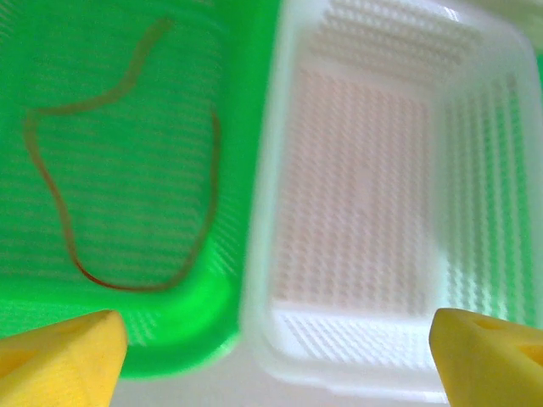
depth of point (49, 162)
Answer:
Its depth is about 291 millimetres.
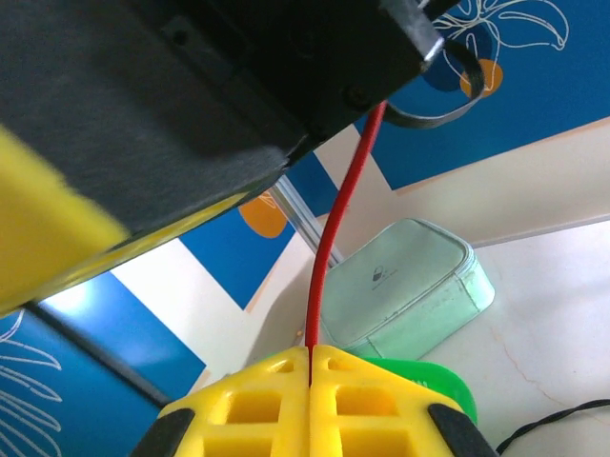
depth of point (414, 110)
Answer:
Its depth is about 655 millimetres.
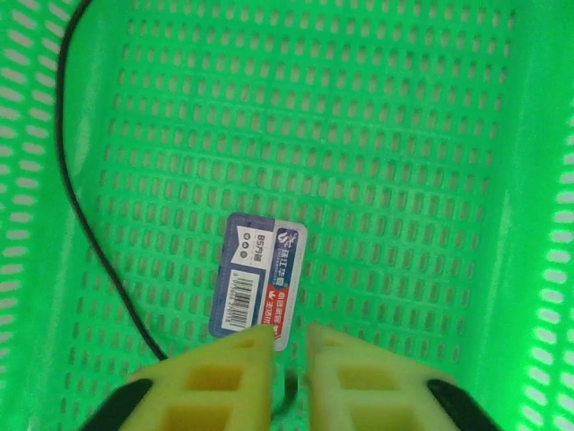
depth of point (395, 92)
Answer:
Its depth is about 149 millimetres.
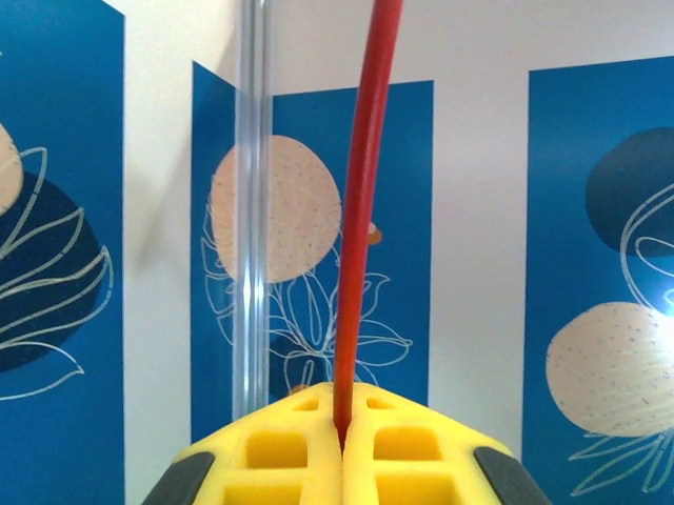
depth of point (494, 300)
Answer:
Its depth is about 557 millimetres.
